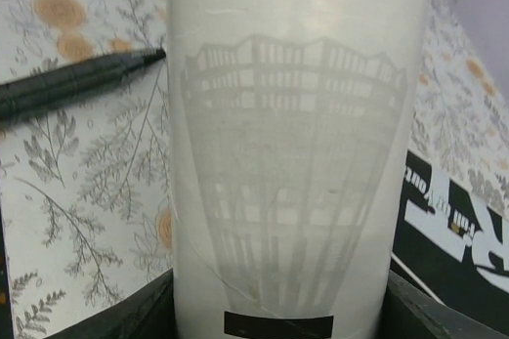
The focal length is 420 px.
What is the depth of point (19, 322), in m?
0.239
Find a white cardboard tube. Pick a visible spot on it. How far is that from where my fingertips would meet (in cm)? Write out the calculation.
Where the fingertips would meet: pixel (277, 274), depth ~ 14.9 cm
White cardboard tube: pixel (294, 54), depth ~ 8.2 cm
Ahead = object depth - fingertip depth = 8.2 - 14.9 = -6.7 cm
Right of the fingertips ~ 0.4 cm
Down from the fingertips ~ -5.1 cm
Distance = sqrt(ahead**2 + right**2 + down**2) = sqrt((-6.7)**2 + 0.4**2 + (-5.1)**2) = 8.4 cm
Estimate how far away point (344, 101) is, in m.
0.086
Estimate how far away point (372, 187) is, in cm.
9.5
